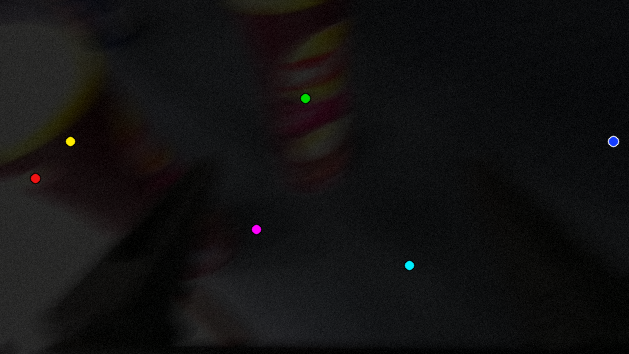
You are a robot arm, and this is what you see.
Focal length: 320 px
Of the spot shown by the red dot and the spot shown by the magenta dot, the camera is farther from the spot shown by the magenta dot.
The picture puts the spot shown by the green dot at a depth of 0.191m.
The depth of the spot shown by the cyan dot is 0.275m.
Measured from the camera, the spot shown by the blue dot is 0.253m away.
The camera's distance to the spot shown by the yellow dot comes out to 0.113m.
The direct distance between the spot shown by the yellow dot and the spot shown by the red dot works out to 0.019m.
